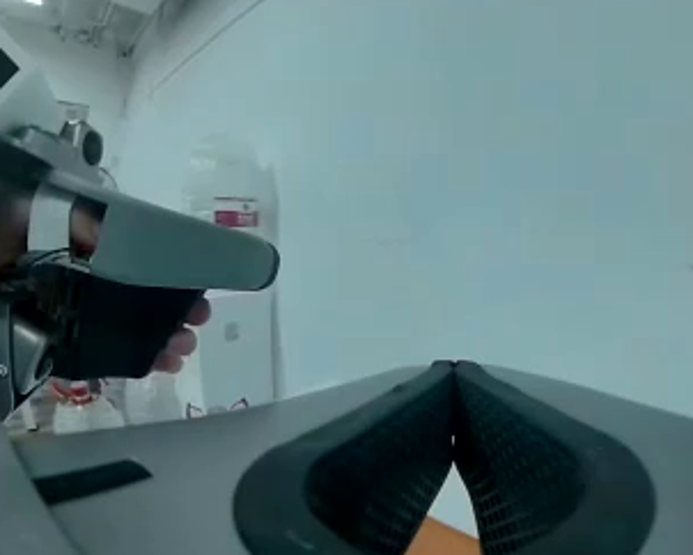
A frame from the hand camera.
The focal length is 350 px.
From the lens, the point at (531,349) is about 0.665 m away.
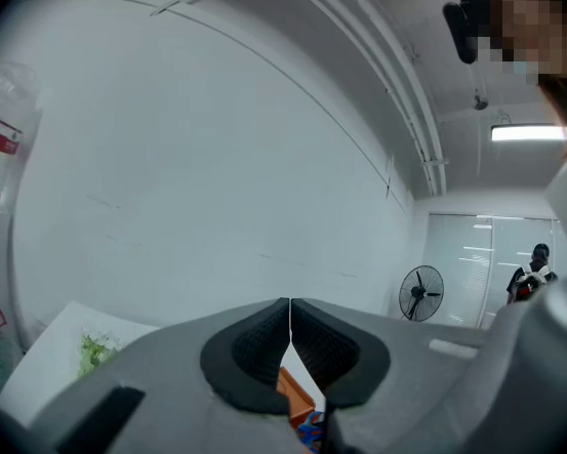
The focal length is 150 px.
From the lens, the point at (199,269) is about 0.624 m away.
